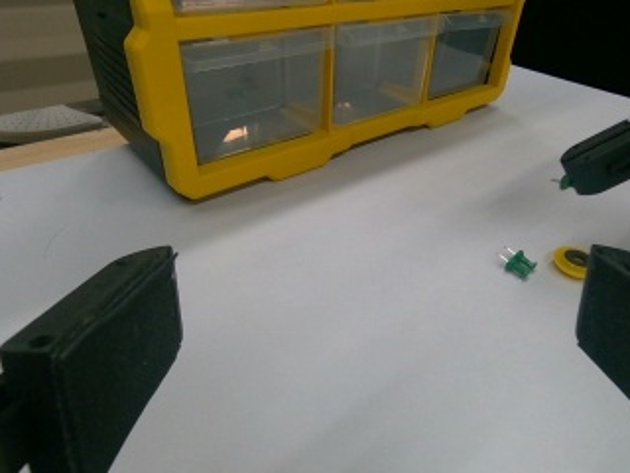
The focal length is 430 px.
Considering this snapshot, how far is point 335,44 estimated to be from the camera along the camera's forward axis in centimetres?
31.1

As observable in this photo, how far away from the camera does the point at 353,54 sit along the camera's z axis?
340mm

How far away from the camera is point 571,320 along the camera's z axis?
0.735 ft

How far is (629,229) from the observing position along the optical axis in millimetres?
295

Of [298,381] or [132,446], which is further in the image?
[298,381]

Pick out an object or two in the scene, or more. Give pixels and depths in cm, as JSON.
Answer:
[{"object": "yellow disc", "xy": [571, 261], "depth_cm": 25.8}]

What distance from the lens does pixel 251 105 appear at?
306 millimetres

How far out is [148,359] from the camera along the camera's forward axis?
76mm

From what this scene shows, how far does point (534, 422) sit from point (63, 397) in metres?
0.184

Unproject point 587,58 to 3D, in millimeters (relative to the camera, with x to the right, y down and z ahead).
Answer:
(491, -321, 742)

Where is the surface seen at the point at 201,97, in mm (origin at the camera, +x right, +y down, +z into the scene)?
(-73, -90, 281)

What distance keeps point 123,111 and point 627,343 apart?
33.8 centimetres

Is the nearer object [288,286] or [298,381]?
[298,381]

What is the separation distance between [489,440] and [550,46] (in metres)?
0.843

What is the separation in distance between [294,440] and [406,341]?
0.074 metres

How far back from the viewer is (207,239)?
278 mm

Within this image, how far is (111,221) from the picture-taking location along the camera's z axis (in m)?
0.290

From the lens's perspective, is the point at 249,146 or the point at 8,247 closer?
the point at 8,247
